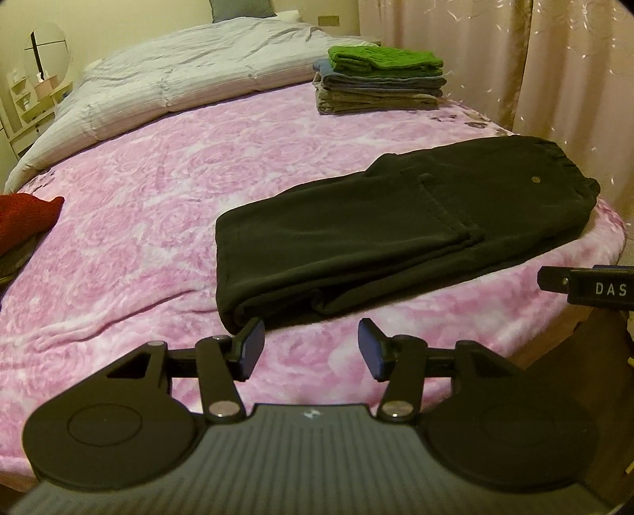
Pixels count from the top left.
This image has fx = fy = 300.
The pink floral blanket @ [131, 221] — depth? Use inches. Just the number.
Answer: 16.7
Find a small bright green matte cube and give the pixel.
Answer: can't see any small bright green matte cube
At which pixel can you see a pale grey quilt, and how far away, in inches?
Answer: [178, 79], 30.3 in
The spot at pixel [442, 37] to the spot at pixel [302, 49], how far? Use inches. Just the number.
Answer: 32.3
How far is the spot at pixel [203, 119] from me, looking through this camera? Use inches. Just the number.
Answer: 28.8
